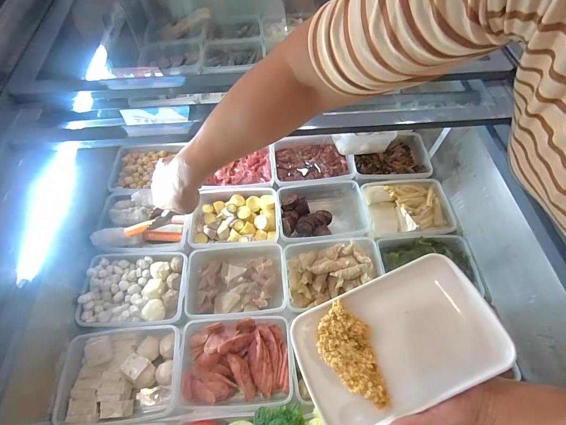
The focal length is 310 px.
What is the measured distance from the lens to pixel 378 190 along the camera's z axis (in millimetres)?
652

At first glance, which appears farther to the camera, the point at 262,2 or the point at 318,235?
the point at 262,2

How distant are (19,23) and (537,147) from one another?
824 mm

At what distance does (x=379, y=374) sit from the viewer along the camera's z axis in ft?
1.077

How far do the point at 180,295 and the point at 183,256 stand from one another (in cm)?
7.4

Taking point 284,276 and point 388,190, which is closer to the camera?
point 284,276

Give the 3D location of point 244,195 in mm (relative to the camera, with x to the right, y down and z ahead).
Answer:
(-82, -37, 657)

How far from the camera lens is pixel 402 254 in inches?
23.54

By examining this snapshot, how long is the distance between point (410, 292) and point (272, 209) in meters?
0.341

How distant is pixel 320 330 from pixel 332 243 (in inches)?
10.03

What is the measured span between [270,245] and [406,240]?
26.6cm

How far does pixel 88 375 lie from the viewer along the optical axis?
489 millimetres

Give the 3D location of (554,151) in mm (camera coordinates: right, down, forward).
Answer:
(195, -44, 219)

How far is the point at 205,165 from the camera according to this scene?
0.375 meters

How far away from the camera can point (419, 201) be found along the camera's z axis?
0.658 meters

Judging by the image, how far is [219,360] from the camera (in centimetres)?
49.9

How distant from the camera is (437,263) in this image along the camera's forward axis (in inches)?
14.33

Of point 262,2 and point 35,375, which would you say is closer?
point 35,375

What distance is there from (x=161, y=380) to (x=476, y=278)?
1.891 feet

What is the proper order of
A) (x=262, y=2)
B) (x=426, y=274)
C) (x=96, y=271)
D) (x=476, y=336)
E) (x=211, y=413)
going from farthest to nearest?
(x=262, y=2), (x=96, y=271), (x=211, y=413), (x=426, y=274), (x=476, y=336)

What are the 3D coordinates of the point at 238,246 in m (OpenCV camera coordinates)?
(-0.085, 0.065, 0.582)

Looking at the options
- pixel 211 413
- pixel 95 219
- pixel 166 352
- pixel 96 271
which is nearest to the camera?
pixel 211 413

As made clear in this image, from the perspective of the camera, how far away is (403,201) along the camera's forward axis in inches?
25.23
